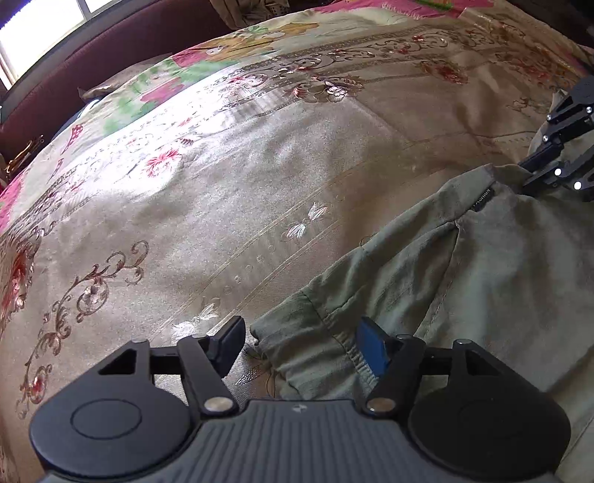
For my depth test, please say which of the point at (132, 274) and the point at (113, 86) is the farther object.
It would be the point at (113, 86).
How far away does the point at (115, 75) sit from the point where this was shot?
I'd estimate 0.999m.
Estimate how far from the lens the point at (326, 152) is.
Maybe 0.221m.
